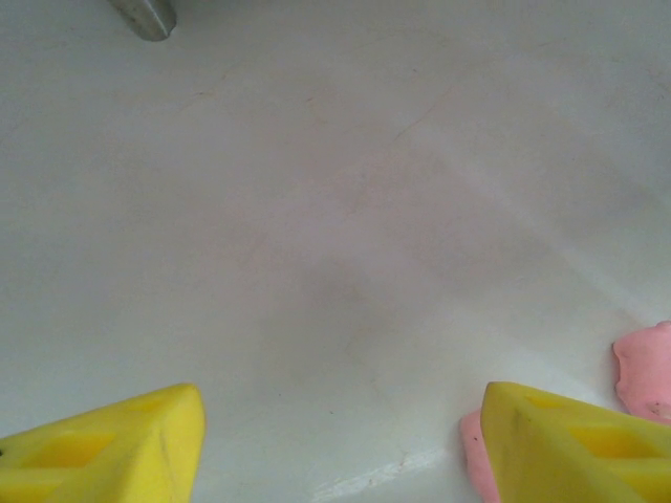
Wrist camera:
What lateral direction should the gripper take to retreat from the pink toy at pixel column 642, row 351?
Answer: Left
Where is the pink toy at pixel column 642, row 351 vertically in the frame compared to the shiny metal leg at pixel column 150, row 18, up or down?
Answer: Down
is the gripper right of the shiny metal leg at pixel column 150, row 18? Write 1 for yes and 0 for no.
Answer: 1
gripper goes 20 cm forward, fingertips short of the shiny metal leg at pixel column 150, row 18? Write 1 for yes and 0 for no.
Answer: 0
